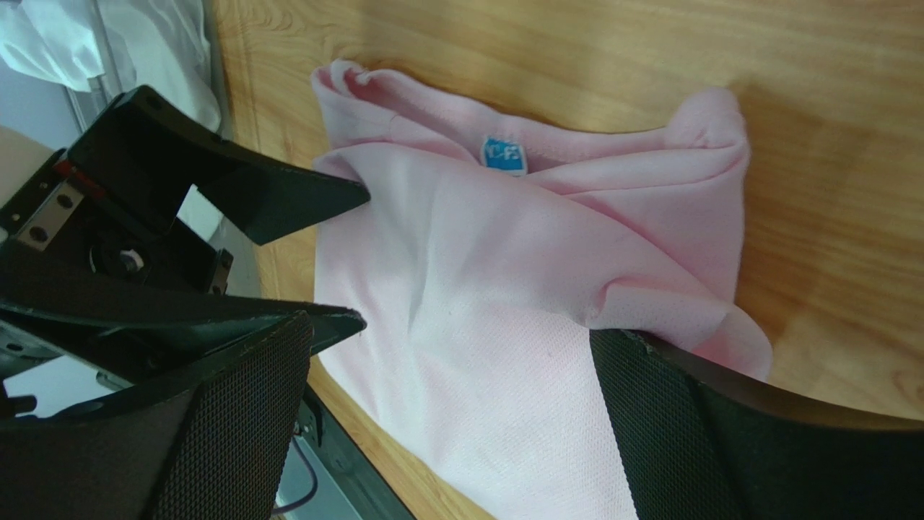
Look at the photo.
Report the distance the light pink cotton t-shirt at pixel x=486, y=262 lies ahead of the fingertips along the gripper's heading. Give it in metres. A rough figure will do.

about 0.03 metres

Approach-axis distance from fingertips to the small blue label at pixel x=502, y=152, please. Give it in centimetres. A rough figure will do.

about 7 centimetres

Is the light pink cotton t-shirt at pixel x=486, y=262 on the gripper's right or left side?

right

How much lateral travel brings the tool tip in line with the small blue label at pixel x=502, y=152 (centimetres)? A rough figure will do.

2 centimetres right

